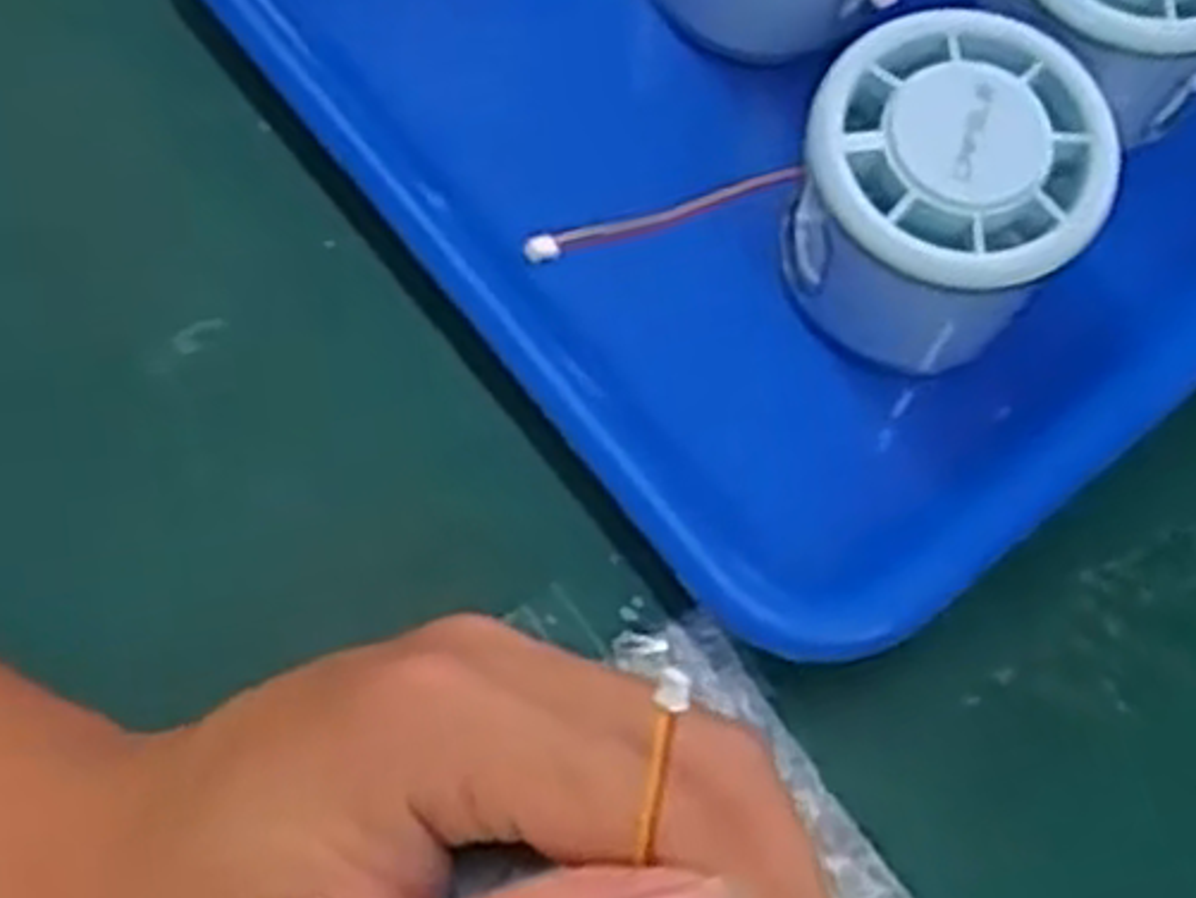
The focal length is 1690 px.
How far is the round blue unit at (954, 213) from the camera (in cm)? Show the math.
Endpoints: (942, 8), (942, 373)
Real size ≈ 7.3 cm
Size in the image = 373 - 8 = 365 px
Depth = focal length · real size / size in the image = 1690 · 7.3 / 365 = 33.8 cm
